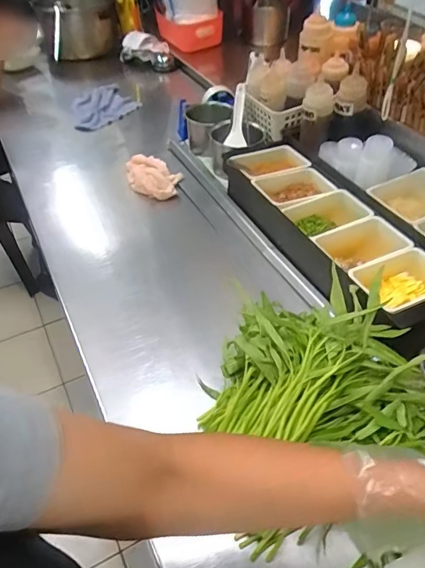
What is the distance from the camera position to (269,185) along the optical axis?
0.828m

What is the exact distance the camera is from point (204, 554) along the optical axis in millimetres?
559

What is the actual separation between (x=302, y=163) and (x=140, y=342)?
485 millimetres

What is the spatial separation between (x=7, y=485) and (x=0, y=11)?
1.812 m

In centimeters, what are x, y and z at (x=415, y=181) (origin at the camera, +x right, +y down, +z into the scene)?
(35.6, -17.9, 77.5)

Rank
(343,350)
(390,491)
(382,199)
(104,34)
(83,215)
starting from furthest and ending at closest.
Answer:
1. (104,34)
2. (83,215)
3. (382,199)
4. (343,350)
5. (390,491)

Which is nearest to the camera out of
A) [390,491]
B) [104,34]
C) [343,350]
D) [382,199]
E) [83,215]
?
[390,491]

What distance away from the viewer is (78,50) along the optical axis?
144.4cm

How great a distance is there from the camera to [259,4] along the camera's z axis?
145.3 centimetres

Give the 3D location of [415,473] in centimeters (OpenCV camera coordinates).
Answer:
(14.5, 13.6, 31.1)

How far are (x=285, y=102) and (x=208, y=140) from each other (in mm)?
211

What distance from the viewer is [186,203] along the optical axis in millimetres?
928

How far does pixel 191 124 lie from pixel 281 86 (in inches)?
8.74

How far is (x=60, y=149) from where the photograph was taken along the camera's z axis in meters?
1.158

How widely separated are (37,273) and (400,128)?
5.005 feet

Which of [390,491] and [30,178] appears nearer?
[390,491]

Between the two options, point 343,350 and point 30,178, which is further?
point 30,178

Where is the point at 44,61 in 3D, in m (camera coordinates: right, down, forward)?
(-0.599, -0.790, 1.575)

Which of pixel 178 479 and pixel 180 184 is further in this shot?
pixel 180 184

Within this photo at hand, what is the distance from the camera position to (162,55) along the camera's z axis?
135.7 centimetres

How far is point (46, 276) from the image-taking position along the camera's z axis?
1867mm

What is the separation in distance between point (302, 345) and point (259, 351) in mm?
54

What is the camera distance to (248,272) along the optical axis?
0.937m
